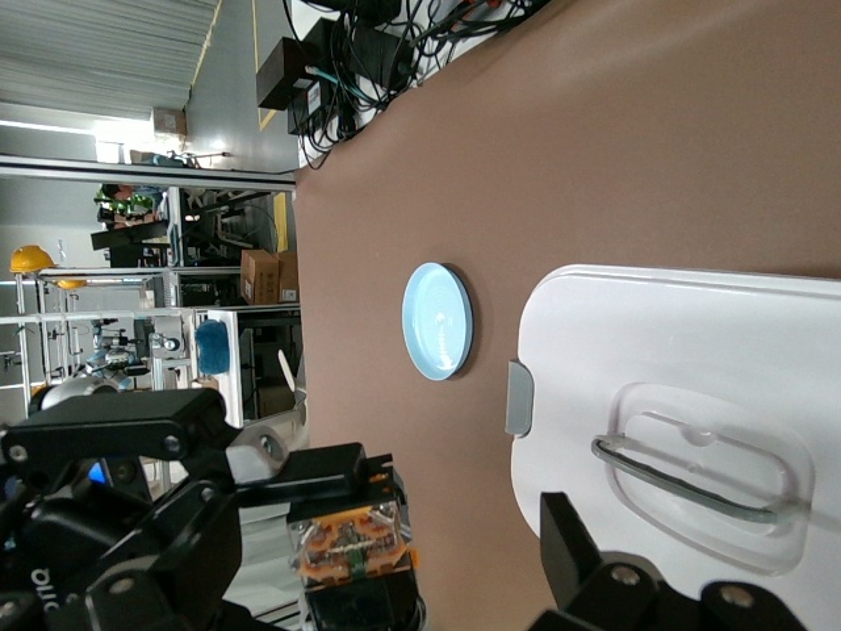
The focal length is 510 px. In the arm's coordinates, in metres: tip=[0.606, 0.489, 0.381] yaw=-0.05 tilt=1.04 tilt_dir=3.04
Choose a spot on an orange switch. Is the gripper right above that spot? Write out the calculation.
Orange switch: at (348, 546)
Where the gripper would land: (389, 502)
Gap right in the picture ≈ -0.001 m
Gap up in the picture ≈ -0.011 m
Picture right, in the arm's axes = (cos(yaw), sin(yaw)) = (cos(-0.05), sin(-0.05)) = (0.999, -0.050)
Picture up, in the arm's axes = (-sin(yaw), cos(yaw)) = (0.050, 0.999)
Move = gap right × picture right + gap up × picture up = -0.001 × (0.999, -0.050) + (-0.011) × (0.050, 0.999) = (-0.002, -0.011) m
Goal = tip + move = (0.606, 0.489) + (-0.002, -0.011) = (0.604, 0.478) m
Distance to move = √((-0.002)² + (-0.011)²) = 0.011 m
Lined up (within 0.02 m)? 0.011 < 0.02, so yes
